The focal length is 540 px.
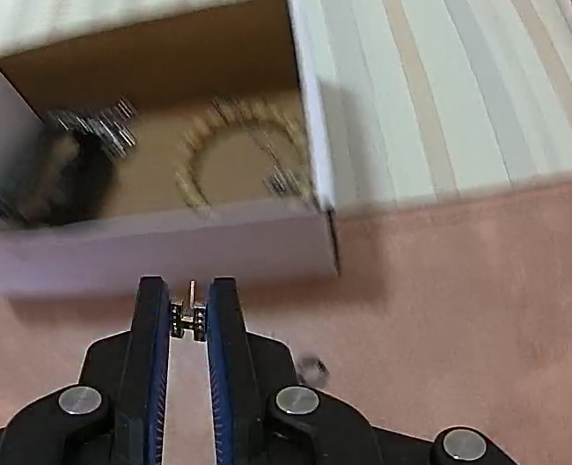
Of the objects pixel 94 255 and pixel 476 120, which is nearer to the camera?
pixel 94 255

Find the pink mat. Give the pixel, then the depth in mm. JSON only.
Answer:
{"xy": [452, 304], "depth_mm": 238}

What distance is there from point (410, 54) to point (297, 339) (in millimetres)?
174

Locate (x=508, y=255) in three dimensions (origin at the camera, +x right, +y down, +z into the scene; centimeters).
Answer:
(10.6, 1.4, 24.2)

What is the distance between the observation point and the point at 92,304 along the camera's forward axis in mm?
261

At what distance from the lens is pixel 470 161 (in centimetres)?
26.5

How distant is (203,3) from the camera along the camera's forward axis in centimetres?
24.4

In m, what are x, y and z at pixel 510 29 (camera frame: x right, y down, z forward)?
(0.143, -0.117, 0.297)

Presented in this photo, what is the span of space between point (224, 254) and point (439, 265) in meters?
0.10

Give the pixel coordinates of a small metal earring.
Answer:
[190, 313]

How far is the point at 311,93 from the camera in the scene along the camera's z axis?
0.21m

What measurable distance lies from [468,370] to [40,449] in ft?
0.64

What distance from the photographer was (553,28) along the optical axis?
0.955ft

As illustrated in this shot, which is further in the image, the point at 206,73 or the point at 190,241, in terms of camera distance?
the point at 206,73

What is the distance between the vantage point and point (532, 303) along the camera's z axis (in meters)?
0.23

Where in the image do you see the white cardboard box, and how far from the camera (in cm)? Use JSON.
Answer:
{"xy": [155, 251], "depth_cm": 21.4}

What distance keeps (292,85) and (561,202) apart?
0.526 feet

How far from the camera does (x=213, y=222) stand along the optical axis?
194 mm

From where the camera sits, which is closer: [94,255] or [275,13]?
[94,255]

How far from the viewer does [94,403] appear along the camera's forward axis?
7.8 cm
